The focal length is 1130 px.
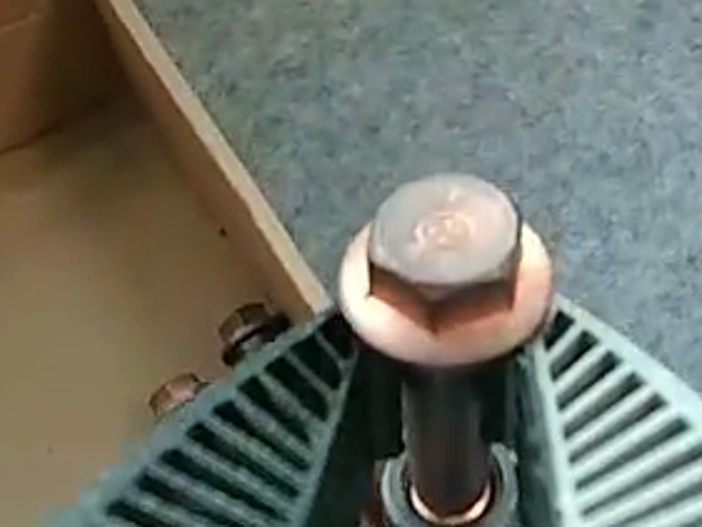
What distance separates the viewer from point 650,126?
339 millimetres

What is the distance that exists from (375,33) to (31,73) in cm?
10.3

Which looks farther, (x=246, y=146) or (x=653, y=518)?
(x=246, y=146)

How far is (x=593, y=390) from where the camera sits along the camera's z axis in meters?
0.102

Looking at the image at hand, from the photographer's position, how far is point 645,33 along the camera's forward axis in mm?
352

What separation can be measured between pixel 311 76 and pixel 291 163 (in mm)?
30

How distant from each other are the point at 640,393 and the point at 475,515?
0.141 feet

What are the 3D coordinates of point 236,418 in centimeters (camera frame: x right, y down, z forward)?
(-1.0, 1.4, 10.6)

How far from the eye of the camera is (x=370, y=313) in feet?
0.377

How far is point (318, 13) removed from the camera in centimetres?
35.4

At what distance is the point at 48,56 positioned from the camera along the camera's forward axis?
0.323 metres

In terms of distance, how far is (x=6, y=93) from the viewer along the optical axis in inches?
12.80

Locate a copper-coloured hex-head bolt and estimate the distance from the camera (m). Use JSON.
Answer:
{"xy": [445, 268], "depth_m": 0.109}

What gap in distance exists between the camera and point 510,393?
0.372 feet

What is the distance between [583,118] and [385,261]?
9.56 inches

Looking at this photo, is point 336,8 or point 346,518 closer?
point 346,518

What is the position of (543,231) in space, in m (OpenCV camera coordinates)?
(0.056, -0.009, 0.326)

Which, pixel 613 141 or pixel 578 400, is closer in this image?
pixel 578 400
